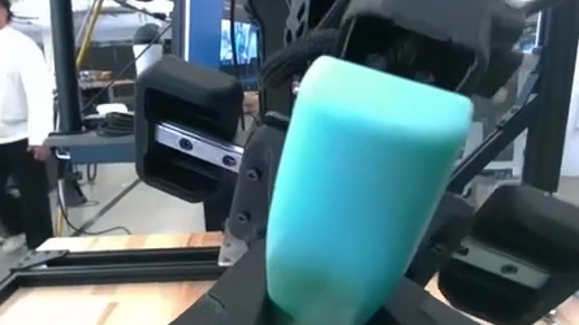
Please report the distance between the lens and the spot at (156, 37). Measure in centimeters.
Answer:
Somewhere near 111.5cm.
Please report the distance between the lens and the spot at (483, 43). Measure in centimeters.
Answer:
Somewhere near 13.7cm.
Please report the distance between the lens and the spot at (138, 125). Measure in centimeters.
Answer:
Somewhere near 17.4cm.
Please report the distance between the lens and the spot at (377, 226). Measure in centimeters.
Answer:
Somewhere near 6.1cm.
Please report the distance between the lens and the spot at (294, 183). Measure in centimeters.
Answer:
Somewhere near 6.2cm.
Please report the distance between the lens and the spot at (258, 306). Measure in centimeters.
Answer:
Somewhere near 6.9cm.
